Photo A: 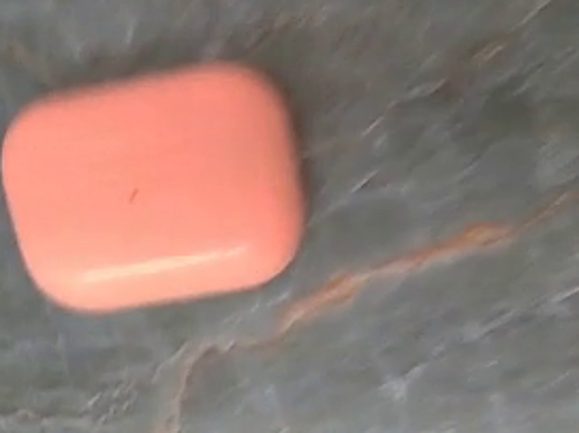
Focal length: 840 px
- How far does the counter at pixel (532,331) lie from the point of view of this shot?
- I'd estimate 17.9 cm.
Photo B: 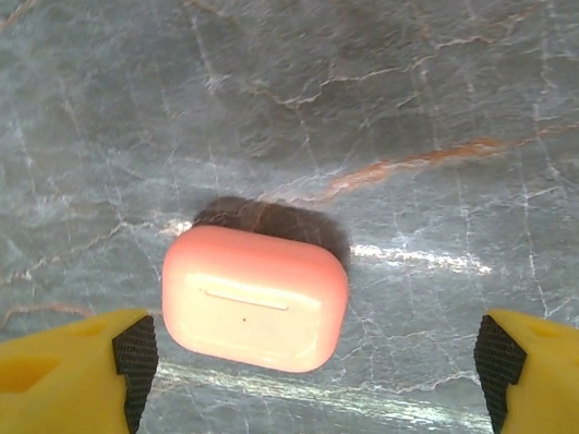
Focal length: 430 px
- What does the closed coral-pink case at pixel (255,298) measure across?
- That'd be about 5.8 cm.
